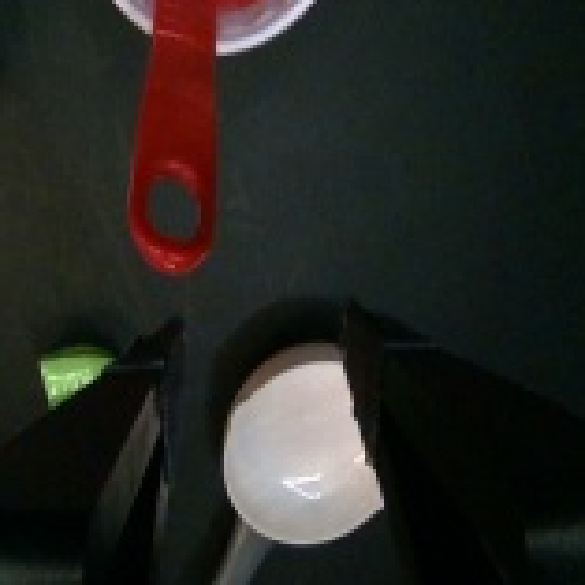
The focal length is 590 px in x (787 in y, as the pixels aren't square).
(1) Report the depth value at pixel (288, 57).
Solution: Somewhere near 352 mm.
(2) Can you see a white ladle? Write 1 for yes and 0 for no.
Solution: 1
